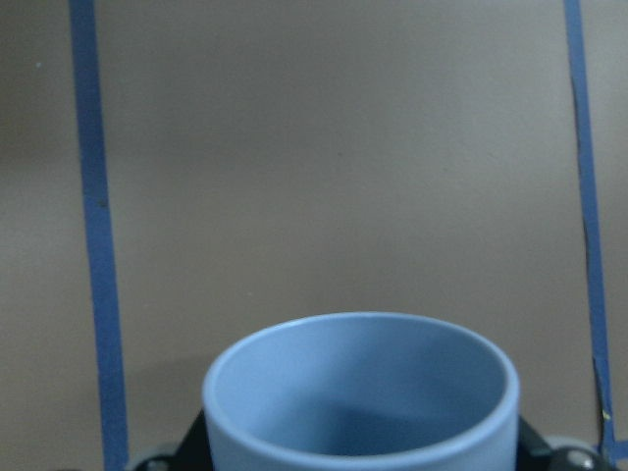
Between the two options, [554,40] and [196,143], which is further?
[554,40]

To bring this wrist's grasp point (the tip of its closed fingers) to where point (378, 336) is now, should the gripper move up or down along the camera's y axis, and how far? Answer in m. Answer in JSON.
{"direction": "up", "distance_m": 0.024}

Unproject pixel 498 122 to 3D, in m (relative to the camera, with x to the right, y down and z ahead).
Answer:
(0.094, -0.059, 0.234)

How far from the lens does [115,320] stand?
192 millimetres

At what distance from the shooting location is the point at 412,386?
5.82 inches

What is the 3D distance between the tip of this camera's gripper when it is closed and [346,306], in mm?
59

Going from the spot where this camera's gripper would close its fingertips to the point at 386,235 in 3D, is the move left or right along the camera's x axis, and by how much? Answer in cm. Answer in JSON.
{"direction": "right", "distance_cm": 2.2}

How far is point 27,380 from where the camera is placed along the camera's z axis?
18.4 centimetres

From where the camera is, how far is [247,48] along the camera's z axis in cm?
20.7

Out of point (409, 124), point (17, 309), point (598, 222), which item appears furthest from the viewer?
point (598, 222)

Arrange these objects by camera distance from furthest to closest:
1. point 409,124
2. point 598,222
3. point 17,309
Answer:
1. point 598,222
2. point 409,124
3. point 17,309

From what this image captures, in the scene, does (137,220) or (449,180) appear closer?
(137,220)

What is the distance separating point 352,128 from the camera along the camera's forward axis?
0.712 ft

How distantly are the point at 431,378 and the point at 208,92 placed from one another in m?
0.15

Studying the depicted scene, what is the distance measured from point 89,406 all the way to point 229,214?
9.9 cm

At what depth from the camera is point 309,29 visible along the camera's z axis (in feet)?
0.70

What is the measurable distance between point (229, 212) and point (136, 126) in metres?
0.05

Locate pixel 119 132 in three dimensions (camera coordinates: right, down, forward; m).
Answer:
(-0.084, -0.045, 0.194)

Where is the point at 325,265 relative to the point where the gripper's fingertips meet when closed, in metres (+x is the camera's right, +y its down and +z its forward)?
(-0.008, -0.045, 0.052)

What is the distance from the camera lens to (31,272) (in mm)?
186

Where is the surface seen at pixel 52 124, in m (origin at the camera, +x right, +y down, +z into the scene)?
(-0.109, -0.047, 0.189)

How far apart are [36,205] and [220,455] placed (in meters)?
0.14

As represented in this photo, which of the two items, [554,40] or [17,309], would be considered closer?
[17,309]

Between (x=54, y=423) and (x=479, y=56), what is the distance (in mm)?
259

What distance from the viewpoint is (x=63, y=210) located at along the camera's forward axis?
189 mm

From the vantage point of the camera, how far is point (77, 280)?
189 millimetres

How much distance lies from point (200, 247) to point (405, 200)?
9.9 cm
